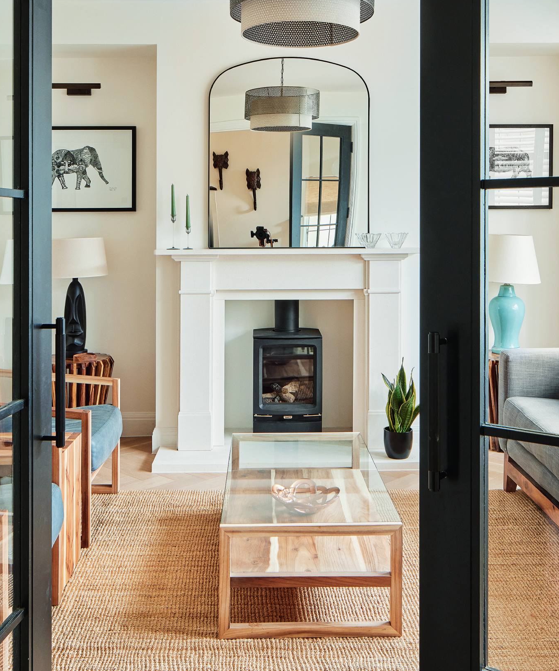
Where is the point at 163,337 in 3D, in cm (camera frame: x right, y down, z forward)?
(-73, 1, 477)

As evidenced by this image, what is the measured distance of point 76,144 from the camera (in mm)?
4978

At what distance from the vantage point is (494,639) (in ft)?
3.97

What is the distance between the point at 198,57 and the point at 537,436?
4.01 meters

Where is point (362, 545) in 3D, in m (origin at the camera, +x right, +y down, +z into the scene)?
(0.33, 0.83, 3.04)

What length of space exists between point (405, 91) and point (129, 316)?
2328 millimetres

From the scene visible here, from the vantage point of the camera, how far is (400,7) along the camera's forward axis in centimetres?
453

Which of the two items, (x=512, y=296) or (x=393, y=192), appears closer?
(x=512, y=296)

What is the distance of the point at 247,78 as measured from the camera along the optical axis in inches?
181

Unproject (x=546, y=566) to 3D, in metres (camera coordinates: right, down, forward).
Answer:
(0.41, 0.35, 1.16)

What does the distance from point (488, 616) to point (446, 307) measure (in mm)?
492

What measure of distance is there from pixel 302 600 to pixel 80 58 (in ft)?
12.4

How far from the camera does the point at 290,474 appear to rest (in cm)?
313

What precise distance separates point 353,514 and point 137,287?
2937mm

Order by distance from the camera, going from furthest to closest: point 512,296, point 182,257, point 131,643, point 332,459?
point 182,257 → point 332,459 → point 131,643 → point 512,296

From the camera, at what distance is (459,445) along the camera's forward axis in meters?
1.21

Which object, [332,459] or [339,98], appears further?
[339,98]

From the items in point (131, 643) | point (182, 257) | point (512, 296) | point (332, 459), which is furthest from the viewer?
point (182, 257)

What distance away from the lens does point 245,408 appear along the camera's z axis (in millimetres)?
5135

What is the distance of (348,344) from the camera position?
506 cm

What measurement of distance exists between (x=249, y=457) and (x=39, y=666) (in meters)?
1.99

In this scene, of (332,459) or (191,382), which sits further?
(191,382)

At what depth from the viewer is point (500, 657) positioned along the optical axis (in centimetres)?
120
